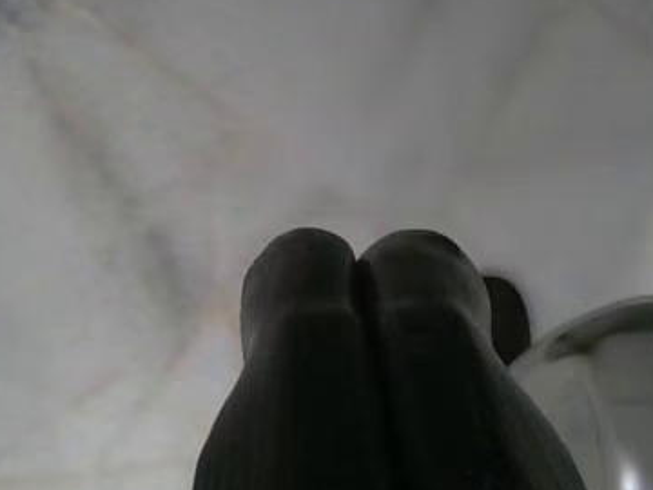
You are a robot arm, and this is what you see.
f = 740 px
From the camera, how far is the spot at <156, 401>? Roughly is fine. Tell me briefly.
Around 0.67 meters.
From this vantage point, how far off is the spot at <62, 71>? Roughly is fine. Tell me briefly.
Around 0.68 meters.
Of the spot at <251, 284> and the spot at <37, 133>, which lies nearer to the camera? Answer in a sentence.
The spot at <251, 284> is the nearer one.
How far is the spot at <421, 37> from where the picture was taken? Roughly is fine. Tell me briefly.
Approximately 0.65 meters.
Depth estimate for the spot at <35, 149>, please. Roughly is fine. Tell me briefly.
Maybe 0.68 meters.
For this image, determine the depth of the spot at <196, 198>. Roughly is fine. Answer in a sentence.
I'd estimate 0.67 meters.
I'm wondering how far the spot at <37, 133> is from the spot at <156, 401>. Roughly is fine. Answer in a sentence.
I'd say 0.27 meters.
